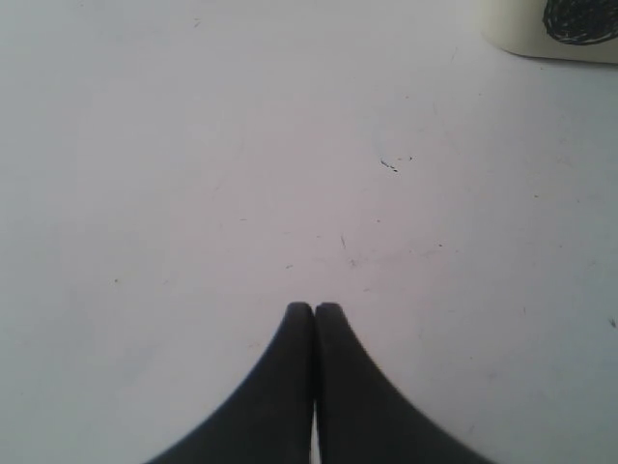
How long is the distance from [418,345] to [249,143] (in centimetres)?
18.0

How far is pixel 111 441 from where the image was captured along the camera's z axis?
206mm

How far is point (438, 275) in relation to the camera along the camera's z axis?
0.254m

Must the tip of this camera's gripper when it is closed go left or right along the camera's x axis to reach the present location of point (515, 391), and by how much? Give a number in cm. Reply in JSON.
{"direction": "right", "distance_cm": 9.0}

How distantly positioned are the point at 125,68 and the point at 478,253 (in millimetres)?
323

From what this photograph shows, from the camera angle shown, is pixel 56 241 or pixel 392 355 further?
pixel 56 241

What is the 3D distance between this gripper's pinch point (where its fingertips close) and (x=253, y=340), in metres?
0.121

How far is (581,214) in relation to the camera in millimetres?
279

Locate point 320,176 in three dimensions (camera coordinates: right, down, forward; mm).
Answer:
(8, -22, 308)

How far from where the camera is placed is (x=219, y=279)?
0.258 m

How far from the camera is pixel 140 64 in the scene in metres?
0.412

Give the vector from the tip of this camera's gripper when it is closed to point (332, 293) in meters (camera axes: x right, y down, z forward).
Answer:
(0.012, 0.012, 0.130)

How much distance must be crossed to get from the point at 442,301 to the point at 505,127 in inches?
6.06

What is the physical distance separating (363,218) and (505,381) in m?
0.113

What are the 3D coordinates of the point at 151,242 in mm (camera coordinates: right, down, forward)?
(-91, 18, 278)

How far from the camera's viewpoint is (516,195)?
0.953ft

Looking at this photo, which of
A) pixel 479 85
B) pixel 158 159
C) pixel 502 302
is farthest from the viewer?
pixel 479 85

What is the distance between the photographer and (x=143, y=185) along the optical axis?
31.0 cm

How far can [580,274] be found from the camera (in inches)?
9.92

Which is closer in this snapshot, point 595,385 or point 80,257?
point 595,385

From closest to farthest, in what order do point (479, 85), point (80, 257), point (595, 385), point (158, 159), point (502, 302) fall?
point (595, 385) < point (502, 302) < point (80, 257) < point (158, 159) < point (479, 85)

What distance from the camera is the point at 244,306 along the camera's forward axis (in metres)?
0.246

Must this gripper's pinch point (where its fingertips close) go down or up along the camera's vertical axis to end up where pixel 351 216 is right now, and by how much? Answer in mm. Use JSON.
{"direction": "up", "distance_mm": 29}

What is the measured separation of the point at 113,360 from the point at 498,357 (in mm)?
182

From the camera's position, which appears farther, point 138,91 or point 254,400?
point 138,91

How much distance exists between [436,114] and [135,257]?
0.745ft

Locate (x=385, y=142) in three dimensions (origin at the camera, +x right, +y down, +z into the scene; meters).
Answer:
(0.054, -0.047, 0.328)
